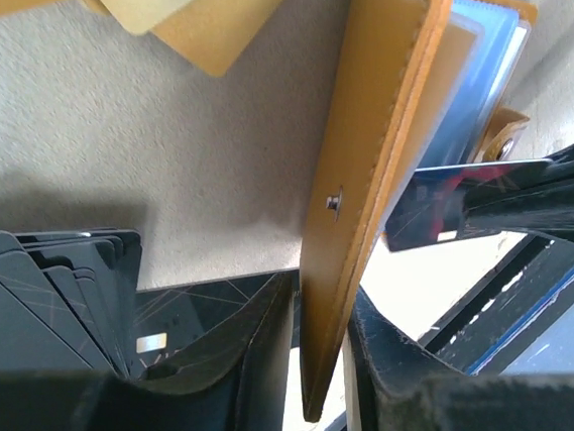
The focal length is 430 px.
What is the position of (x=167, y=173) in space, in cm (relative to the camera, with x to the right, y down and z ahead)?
(-3.6, -1.3, 14.0)

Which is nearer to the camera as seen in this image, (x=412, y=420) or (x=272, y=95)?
(x=412, y=420)

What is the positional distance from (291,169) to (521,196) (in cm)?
8.2

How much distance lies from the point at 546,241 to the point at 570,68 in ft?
0.424

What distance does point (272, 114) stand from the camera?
0.142 m

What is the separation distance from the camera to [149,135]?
0.428ft

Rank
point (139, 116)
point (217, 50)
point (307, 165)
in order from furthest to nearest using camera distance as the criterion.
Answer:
point (307, 165) → point (139, 116) → point (217, 50)

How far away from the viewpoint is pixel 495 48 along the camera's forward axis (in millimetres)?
147

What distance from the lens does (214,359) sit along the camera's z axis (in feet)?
0.258

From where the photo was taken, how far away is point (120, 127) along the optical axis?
12.6 cm

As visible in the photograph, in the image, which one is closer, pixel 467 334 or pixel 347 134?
pixel 347 134

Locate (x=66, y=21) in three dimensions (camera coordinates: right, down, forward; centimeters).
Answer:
(-5.2, -4.6, 10.7)

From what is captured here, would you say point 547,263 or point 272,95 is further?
point 547,263

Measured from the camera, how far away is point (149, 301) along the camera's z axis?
0.541 feet

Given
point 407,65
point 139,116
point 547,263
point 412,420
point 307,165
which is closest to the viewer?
point 412,420

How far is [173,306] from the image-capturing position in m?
0.171

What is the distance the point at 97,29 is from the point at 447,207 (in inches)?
5.08

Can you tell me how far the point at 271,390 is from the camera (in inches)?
3.63

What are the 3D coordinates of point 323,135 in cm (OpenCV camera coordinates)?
(1.3, -2.9, 15.5)

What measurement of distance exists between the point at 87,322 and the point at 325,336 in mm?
76

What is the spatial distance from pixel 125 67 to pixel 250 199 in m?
0.059

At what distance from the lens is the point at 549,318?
33.6 cm

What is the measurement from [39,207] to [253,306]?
6.9 centimetres
